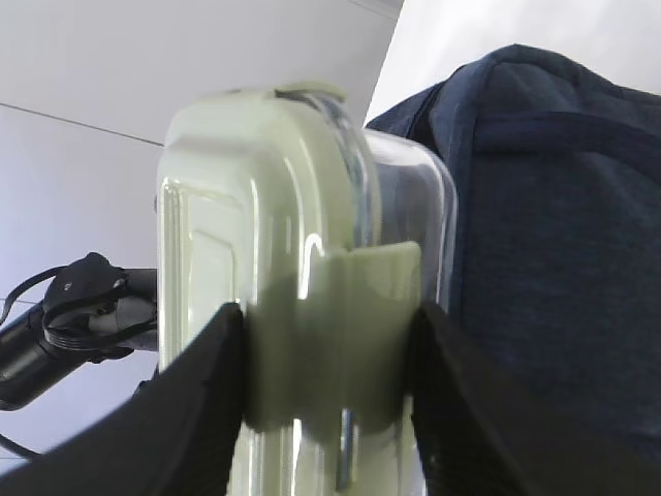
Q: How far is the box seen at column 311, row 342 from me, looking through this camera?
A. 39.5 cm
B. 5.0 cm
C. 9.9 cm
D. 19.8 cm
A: C
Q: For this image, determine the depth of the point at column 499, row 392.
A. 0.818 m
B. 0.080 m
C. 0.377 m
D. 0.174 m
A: B
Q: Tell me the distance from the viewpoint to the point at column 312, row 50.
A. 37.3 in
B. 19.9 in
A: A
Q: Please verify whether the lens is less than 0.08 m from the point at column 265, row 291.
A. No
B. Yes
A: A
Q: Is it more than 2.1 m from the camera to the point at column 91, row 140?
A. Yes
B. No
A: B
